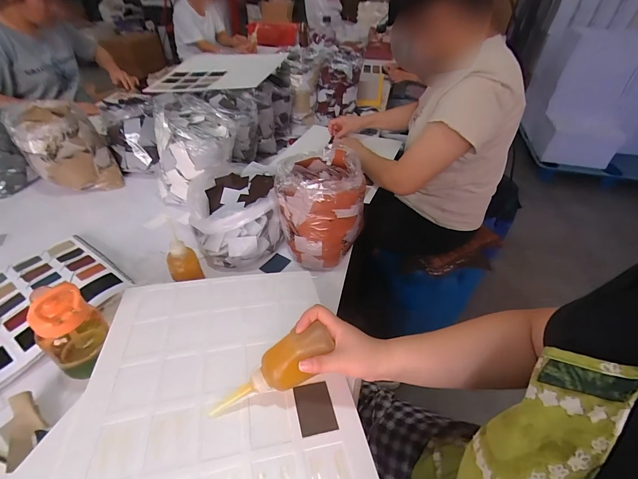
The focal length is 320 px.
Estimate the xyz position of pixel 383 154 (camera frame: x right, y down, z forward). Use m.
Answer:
(0.249, -0.328, 1.226)

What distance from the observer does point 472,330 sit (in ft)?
1.368

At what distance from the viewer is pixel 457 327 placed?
0.429 meters

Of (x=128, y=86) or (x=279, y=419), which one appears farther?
(x=128, y=86)

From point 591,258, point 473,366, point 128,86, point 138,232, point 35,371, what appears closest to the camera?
point 473,366

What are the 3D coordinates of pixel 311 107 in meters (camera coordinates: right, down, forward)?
(-0.033, -0.576, 1.388)

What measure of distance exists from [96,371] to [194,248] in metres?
0.411

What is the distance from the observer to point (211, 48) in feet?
7.212

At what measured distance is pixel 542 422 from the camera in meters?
0.224

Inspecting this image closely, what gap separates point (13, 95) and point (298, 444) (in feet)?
5.268

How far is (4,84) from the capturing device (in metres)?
1.167

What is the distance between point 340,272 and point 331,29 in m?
2.420

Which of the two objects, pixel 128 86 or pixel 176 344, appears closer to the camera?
pixel 176 344

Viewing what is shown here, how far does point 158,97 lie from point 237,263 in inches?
29.41

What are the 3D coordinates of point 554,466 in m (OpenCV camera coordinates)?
(0.151, 0.146, 0.204)

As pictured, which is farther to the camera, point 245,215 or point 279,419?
point 245,215

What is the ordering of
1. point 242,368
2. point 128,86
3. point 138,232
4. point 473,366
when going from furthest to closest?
point 128,86
point 138,232
point 242,368
point 473,366

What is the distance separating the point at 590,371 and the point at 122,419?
1.613 feet

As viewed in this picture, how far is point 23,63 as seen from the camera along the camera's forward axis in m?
1.217

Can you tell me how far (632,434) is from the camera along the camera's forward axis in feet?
0.601

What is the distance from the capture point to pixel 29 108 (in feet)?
2.932

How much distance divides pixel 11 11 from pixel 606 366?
188.2 centimetres

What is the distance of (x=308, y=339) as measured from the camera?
1.364 feet
